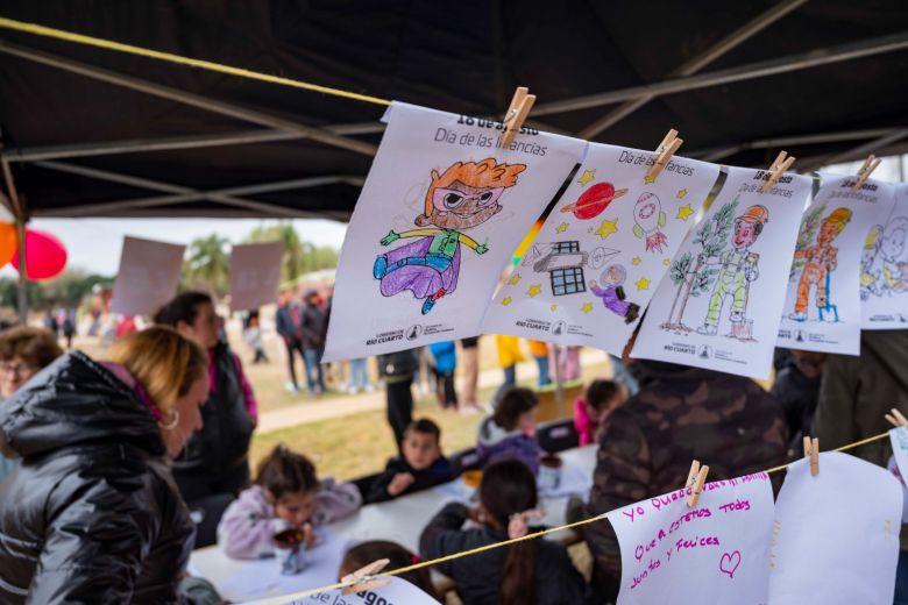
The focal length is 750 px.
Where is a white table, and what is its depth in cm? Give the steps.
Pixel: (361, 529)
Opposite edges: (193, 571), (591, 474)
Apparent span = √((591 − 193)² + (571 − 474)²) = 410 px
Physical span ≈ 149.7 cm
Distance = focal length × physical span / apparent span = 750 × 149.7 / 410 = 273.8 cm
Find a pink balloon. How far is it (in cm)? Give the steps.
Pixel: (42, 255)
Opposite edges: (35, 229), (48, 278)
Apparent span = √((48 − 35)² + (278 − 229)²) = 51 px
Physical span ≈ 25.0 cm
Distance = focal length × physical span / apparent span = 750 × 25.0 / 51 = 367.6 cm
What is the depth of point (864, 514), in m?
1.471
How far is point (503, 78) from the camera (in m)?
2.675
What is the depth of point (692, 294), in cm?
164.2
